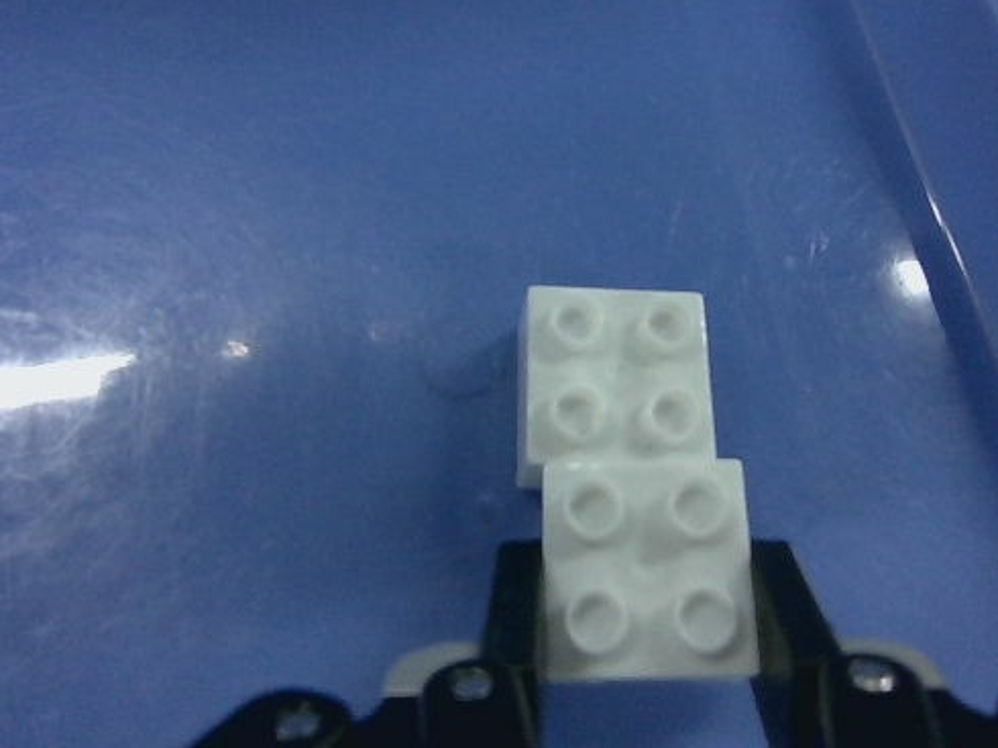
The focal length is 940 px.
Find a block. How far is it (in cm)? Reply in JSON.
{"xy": [644, 539], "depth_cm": 14.4}
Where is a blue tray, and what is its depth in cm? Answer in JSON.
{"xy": [306, 66], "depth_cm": 20.4}
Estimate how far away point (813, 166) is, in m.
0.209
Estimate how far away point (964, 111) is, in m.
0.202
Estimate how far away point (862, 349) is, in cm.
19.0
